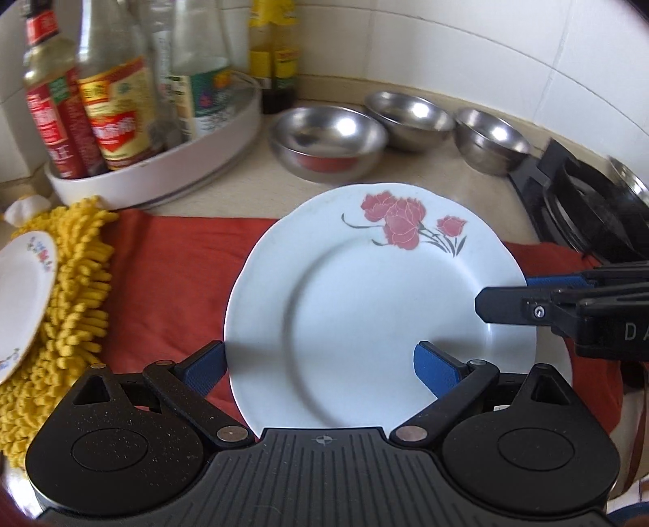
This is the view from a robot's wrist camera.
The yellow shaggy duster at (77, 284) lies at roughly 7.2 in from the camera.
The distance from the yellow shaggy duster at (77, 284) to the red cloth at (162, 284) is 3.0 in.
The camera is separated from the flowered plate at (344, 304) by 6.3 in.
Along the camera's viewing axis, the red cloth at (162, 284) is 8.6 in out.
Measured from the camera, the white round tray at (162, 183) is 9.8 in away.
